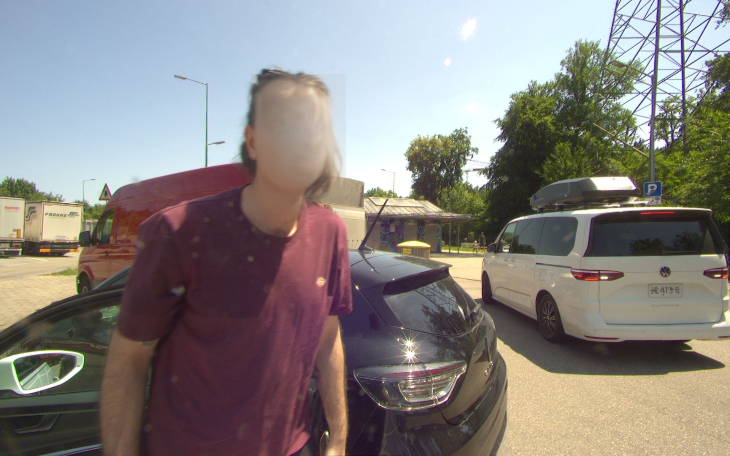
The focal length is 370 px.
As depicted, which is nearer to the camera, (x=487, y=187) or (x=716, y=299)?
(x=716, y=299)

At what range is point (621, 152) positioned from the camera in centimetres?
5201

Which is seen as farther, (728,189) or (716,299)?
(728,189)

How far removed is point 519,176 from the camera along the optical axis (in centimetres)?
5128

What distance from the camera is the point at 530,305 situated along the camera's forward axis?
610 centimetres

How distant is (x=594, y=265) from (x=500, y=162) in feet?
161

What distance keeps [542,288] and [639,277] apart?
132 centimetres

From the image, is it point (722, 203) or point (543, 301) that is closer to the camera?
point (543, 301)

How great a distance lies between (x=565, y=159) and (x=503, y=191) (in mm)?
18572

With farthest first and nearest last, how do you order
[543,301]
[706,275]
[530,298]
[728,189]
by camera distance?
[728,189] > [530,298] > [543,301] > [706,275]

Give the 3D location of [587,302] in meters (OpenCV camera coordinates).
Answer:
(2.71, 0.79, 4.55)

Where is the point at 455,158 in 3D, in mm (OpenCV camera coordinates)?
(15030, -12299, 62109)

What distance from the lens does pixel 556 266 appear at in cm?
524

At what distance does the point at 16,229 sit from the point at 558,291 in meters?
33.0

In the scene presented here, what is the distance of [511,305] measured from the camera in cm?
698

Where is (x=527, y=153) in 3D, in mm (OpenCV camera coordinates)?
(21444, -10435, 49527)

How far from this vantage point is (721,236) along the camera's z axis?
178 inches

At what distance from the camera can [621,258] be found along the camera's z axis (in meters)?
4.45

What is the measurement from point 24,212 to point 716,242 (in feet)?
114

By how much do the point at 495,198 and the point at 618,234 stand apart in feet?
161

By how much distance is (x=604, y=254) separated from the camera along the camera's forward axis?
4489 millimetres

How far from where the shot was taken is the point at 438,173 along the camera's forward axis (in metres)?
63.5

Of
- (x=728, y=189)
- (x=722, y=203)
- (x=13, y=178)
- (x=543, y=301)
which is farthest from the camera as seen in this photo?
(x=13, y=178)
